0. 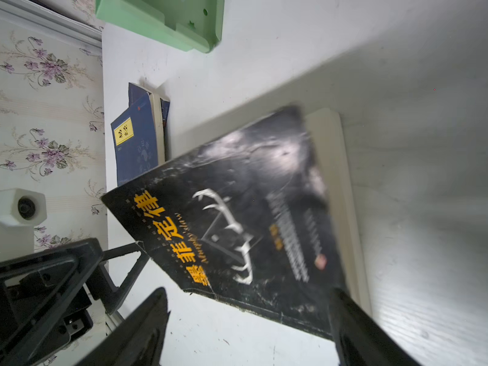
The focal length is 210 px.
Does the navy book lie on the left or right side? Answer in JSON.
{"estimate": "left"}
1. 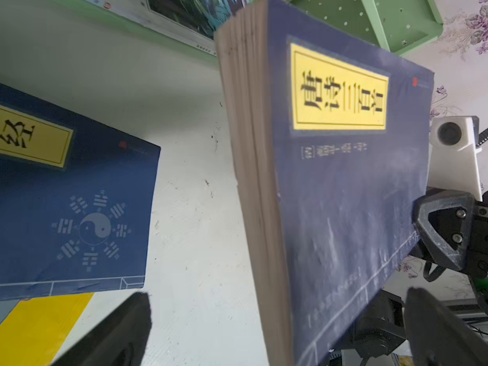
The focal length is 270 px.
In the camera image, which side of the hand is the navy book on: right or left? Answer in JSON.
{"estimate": "left"}
